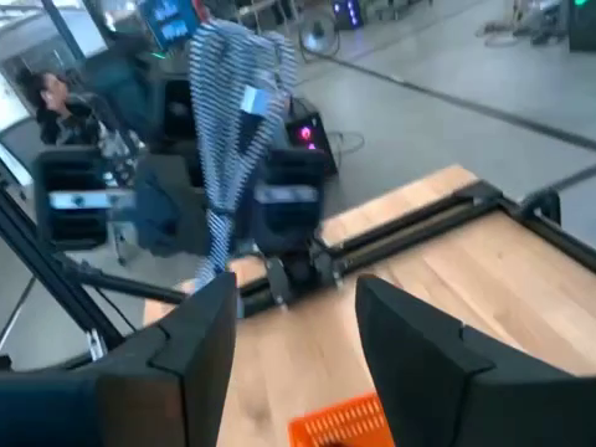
What's the range from the camera to the surface at [503, 284]? Answer in a sentence.
=> From where the picture was taken, the surface at [503, 284] is about 61 cm away.
Estimate the distance that separates the surface at [503, 284] and the surface at [522, 169]. Answer in a sentence.
=> Measured in 3D, the distance from the surface at [503, 284] to the surface at [522, 169] is 190 cm.
Estimate how far from the lens the surface at [419, 92] is. Answer in a sentence.
=> The distance between the camera and the surface at [419, 92] comes out to 358 cm.
quick q: the table at pixel [451, 286] farther from cam than the surface at [438, 186]? Yes or no?
=> No.
Would you say the surface at [522, 169] or the surface at [21, 27] is farther from the camera? Answer in a sentence.
=> Between the surface at [522, 169] and the surface at [21, 27], the greater distance from the camera belongs to the surface at [21, 27].
